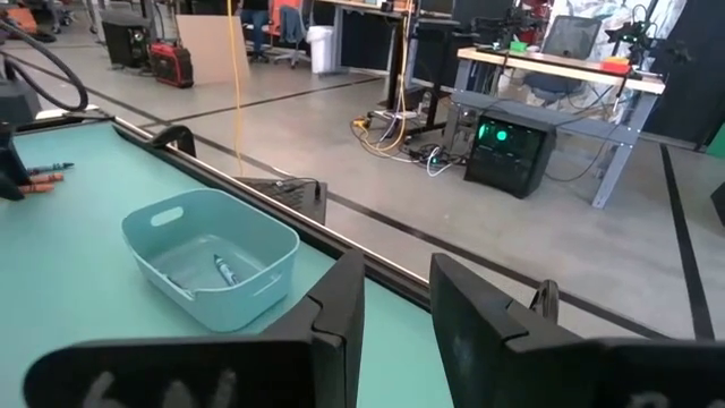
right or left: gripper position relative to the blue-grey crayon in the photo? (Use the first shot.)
right
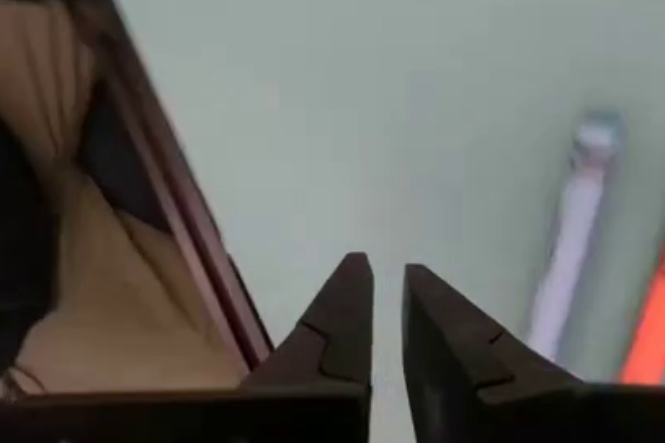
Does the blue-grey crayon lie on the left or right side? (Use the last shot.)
right
